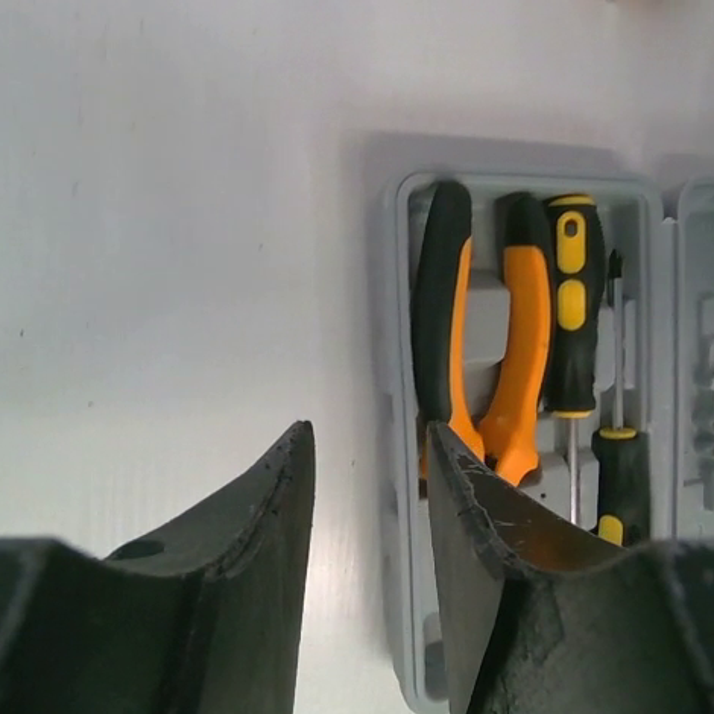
Question: Which direction, right or left, takes the gripper farther from the screwdriver at (578, 231)?
Answer: left

Question: With fingertips that can travel 20 cm in a straight line, would the gripper fail to reach the pliers at (503, 439)?
Answer: no

Question: Judging by the image, which way, down or up, should the screwdriver at (578, 231) go to reach the pliers at (503, 439)?
Answer: down

Question: Determine whether a 7 cm forward translation of the gripper leaves the fingertips short of the point level with the screwdriver at (578, 231).
Answer: yes

